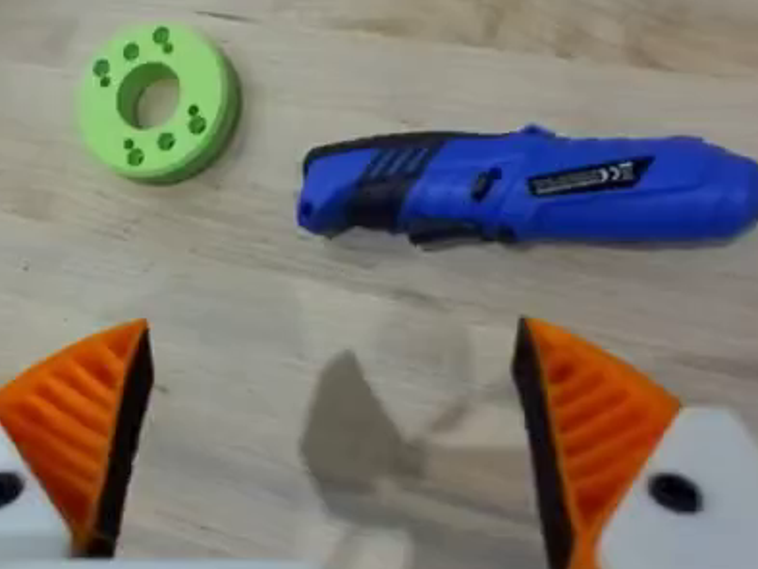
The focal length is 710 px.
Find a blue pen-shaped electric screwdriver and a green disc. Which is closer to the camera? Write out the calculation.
Blue pen-shaped electric screwdriver: at (521, 186), depth ≈ 30.6 cm
Green disc: at (151, 53), depth ≈ 38.3 cm
Depths: 30.6 < 38.3
Answer: blue pen-shaped electric screwdriver
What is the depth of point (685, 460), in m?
0.149
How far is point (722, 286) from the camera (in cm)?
32.1
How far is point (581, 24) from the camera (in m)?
0.350
